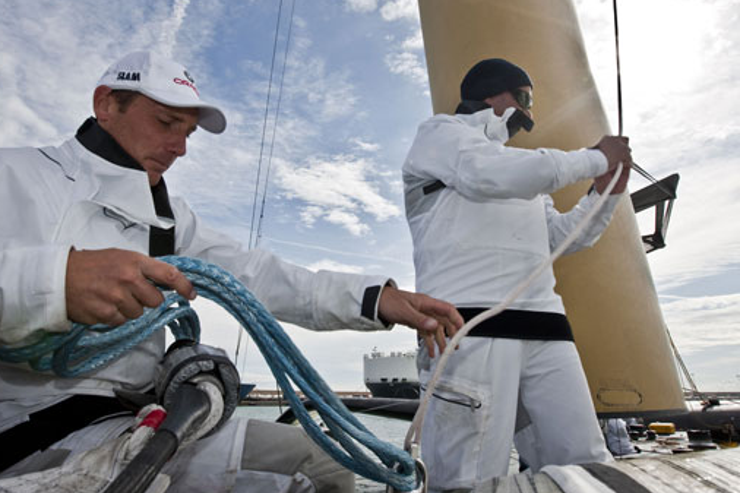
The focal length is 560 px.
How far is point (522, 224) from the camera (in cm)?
163.1
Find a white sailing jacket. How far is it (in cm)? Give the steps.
Pixel: (492, 211)
Edges: (420, 125), (563, 312)
Size in pixels = sqrt((563 - 420)^2 + (312 - 125)^2) = 235 px
Physical size ≈ 67.1 cm
Distance = focal length * physical size / size in pixels = 560 * 67.1 / 235 = 159.9 cm
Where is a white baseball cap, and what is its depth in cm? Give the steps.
Pixel: (163, 85)
Edges: (116, 62), (224, 117)
Size in pixels = sqrt((224 - 116)^2 + (117 - 62)^2) = 121 px
Physical size ≈ 26.6 cm
Distance = focal length * physical size / size in pixels = 560 * 26.6 / 121 = 123.1 cm
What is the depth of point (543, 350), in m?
1.481
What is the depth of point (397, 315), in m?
1.075
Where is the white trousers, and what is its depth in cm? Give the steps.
Pixel: (506, 411)
Edges: (423, 430), (588, 392)
Size in pixels = sqrt((588 - 423)^2 + (430 - 392)^2) = 169 px
Physical size ≈ 42.7 cm
Distance = focal length * physical size / size in pixels = 560 * 42.7 / 169 = 141.5 cm
